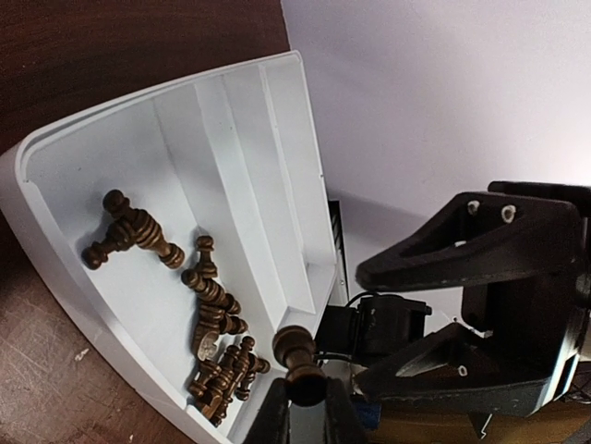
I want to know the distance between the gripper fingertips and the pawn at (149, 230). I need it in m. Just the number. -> 0.106
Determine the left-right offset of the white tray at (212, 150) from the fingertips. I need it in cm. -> left 5.3
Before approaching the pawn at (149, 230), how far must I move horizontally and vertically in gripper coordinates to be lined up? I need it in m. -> left 0.078, then up 0.029
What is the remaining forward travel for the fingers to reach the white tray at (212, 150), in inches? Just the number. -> 4.1
